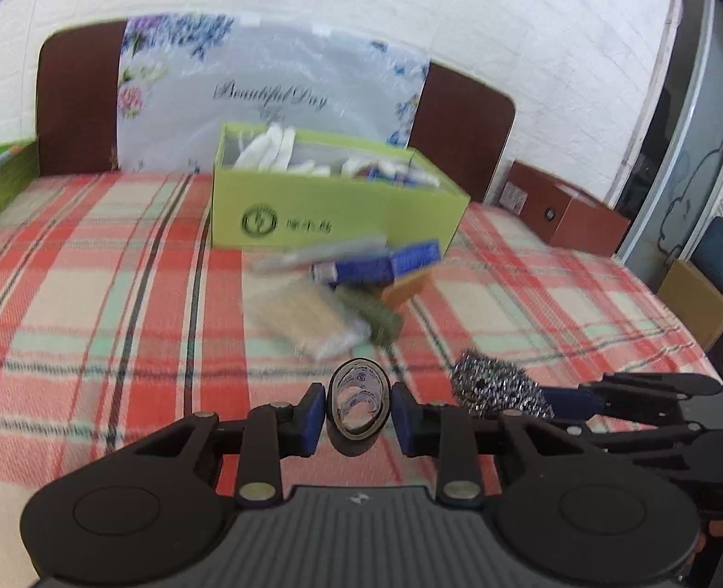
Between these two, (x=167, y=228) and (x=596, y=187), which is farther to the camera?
(x=596, y=187)

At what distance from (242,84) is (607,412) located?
56.4cm

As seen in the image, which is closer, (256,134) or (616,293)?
(256,134)

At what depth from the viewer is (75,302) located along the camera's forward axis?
21.7cm

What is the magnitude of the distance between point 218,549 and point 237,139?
0.445 meters

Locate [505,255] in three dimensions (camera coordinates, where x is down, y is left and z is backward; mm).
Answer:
(-60, -220, -496)

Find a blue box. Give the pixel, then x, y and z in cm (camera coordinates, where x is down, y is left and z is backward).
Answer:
[378, 266], at (-2.0, -1.2, -24.7)

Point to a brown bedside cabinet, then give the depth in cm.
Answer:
[564,210], 53.8 cm

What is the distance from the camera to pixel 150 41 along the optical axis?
323 millimetres

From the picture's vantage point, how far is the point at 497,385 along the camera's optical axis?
0.173 metres

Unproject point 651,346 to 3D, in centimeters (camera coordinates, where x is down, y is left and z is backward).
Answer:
(8.2, -48.7, -42.5)

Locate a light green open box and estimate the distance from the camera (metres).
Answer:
(336, 210), 0.335 metres

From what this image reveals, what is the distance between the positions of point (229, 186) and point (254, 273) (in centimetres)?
8.4

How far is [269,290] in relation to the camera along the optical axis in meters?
0.297

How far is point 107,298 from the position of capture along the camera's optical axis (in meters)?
0.233

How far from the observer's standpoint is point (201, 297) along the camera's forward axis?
0.267 m

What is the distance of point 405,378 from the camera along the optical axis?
0.255 m

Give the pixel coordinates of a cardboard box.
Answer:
(695,303)

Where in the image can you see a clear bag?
(303, 317)

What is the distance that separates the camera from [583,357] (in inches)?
13.58

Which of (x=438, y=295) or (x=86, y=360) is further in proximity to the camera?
(x=438, y=295)

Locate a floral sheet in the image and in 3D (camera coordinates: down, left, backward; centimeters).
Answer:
(271, 98), at (-29.3, 13.3, -44.5)

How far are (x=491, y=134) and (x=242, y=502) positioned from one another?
2.266ft
